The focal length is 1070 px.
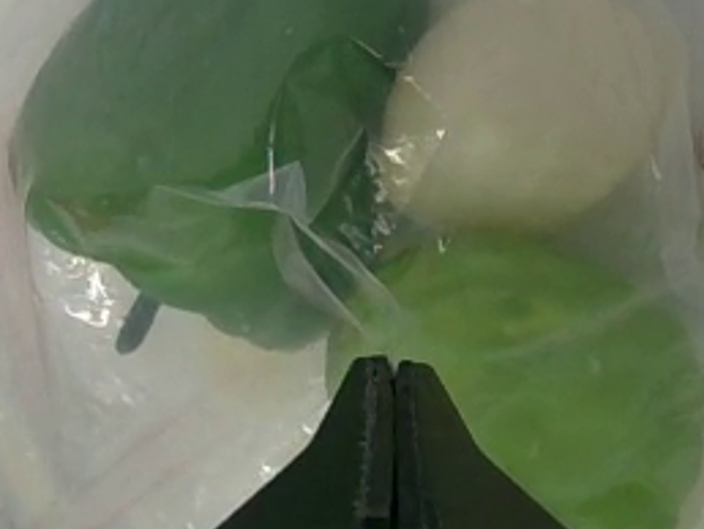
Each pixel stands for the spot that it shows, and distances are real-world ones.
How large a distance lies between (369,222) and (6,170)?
0.140 meters

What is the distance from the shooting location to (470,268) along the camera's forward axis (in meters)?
0.195

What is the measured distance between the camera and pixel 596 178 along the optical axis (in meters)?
0.200

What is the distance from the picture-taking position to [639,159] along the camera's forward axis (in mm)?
207

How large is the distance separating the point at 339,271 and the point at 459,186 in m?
0.031

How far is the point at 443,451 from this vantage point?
109mm

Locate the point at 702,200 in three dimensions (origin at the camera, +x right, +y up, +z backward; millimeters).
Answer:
(73, 13, -219)

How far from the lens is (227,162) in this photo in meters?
0.217

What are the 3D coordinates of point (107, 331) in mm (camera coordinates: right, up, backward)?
(-68, -19, -303)

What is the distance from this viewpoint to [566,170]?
0.197 m

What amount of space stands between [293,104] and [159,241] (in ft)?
0.130

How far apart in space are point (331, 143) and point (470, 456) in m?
0.119

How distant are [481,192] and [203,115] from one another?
0.063 meters

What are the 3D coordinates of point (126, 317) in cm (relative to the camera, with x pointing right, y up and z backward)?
(-6.2, -1.5, -29.8)

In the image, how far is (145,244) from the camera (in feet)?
0.740

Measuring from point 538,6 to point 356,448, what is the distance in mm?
124

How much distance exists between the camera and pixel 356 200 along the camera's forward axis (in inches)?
8.51

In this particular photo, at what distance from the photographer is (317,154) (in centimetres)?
21.6
